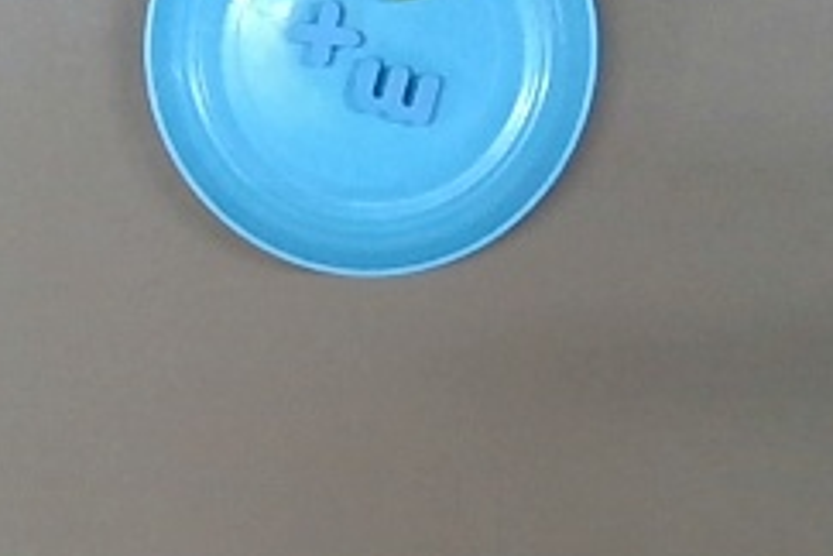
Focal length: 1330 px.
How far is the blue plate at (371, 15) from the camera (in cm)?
58.7
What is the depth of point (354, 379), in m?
0.634
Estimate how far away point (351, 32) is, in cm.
60.2
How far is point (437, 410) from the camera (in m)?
0.636
